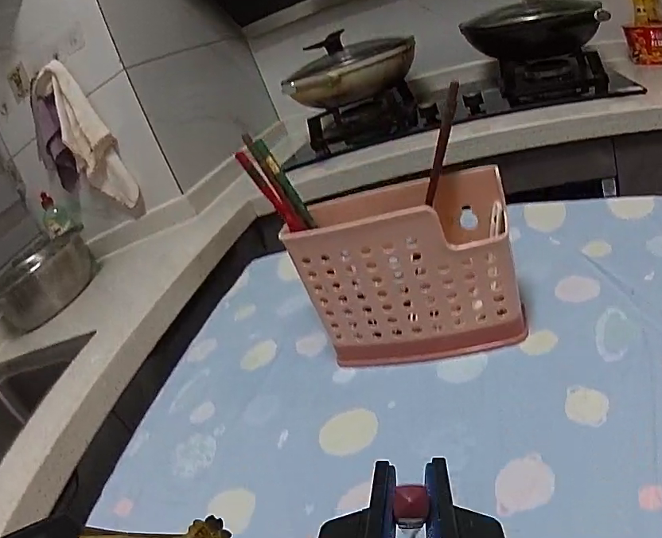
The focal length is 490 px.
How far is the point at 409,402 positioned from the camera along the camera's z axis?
397 mm

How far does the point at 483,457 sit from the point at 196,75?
1.10m

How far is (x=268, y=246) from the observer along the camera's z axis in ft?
3.32

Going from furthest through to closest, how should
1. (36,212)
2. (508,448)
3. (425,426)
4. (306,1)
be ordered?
(306,1)
(36,212)
(425,426)
(508,448)

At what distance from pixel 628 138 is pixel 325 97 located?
2.029 ft

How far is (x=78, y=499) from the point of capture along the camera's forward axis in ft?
1.52

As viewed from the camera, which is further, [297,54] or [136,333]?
[297,54]

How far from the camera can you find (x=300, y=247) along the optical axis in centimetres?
41.7

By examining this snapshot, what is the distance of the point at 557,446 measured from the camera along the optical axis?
0.981 feet

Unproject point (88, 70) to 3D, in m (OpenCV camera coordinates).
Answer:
(-0.520, -0.434, 0.896)

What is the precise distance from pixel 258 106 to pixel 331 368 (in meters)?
1.10

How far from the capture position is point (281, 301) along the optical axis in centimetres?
64.7

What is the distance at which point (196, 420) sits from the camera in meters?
0.48

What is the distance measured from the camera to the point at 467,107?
0.91 m

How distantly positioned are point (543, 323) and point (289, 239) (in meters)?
0.24

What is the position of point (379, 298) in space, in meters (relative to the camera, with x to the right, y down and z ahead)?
(0.041, 0.025, 0.420)

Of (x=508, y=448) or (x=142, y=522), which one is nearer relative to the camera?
(x=508, y=448)
